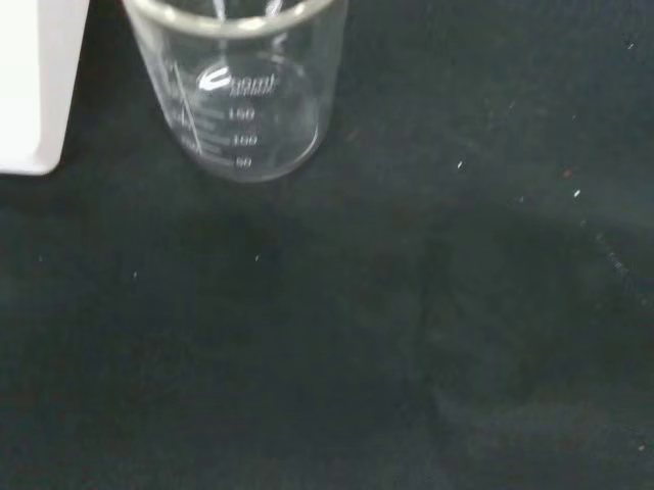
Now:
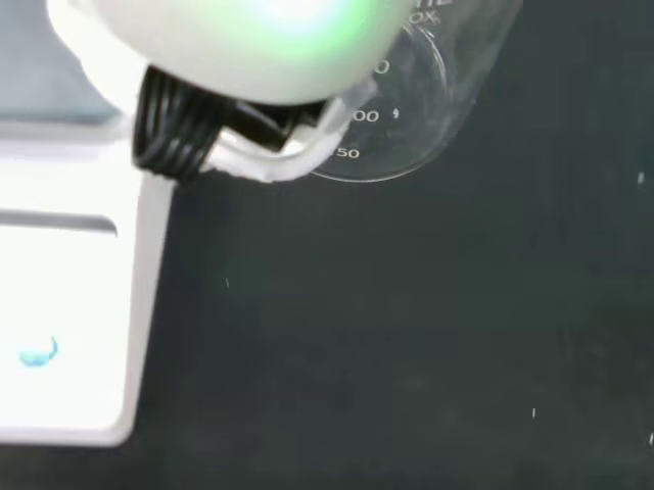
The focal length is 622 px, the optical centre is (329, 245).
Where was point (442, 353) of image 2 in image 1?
[379, 108]
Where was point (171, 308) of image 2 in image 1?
[103, 52]
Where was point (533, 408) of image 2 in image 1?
[461, 163]
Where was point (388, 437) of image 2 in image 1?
[312, 184]
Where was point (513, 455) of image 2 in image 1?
[432, 205]
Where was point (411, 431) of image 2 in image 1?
[335, 179]
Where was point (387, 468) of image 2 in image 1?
[308, 211]
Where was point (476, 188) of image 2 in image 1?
out of view
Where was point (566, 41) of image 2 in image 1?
out of view
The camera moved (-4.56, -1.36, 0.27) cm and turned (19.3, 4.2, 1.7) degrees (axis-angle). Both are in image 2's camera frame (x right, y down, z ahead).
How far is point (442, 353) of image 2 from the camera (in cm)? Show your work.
Match in image 1: (379, 108)
Lens distortion: small
Corrected for the turn = (379, 108) rotated by (-19.3, -4.2, -1.7) degrees = (332, 319)
Parallax in x = 332 − 442 = -110 px
Pixels from centre = 332 − 329 = 3 px
Depth = (focal length × move right − pixels from centre × move ahead) / parallax = (622 × (-4.56) − 3 × 0.27) / (-110) = (-2836.32 − 0.81) / (-110) = -2837.13 / (-110) = 25.8 cm
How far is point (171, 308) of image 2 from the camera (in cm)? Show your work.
Match in image 1: (103, 52)
Lens distortion: small
Corrected for the turn = (103, 52) rotated by (-19.3, -4.2, -1.7) degrees = (58, 272)
Parallax in x = 58 − 171 = -113 px
Pixels from centre = 58 − 329 = -271 px
Depth = (focal length × move right − pixels from centre × move ahead) / parallax = (622 × (-4.56) − (-271) × 0.27) / (-113) = (-2836.32 − (-73.17)) / (-113) = -2763.15 / (-113) = 24.5 cm
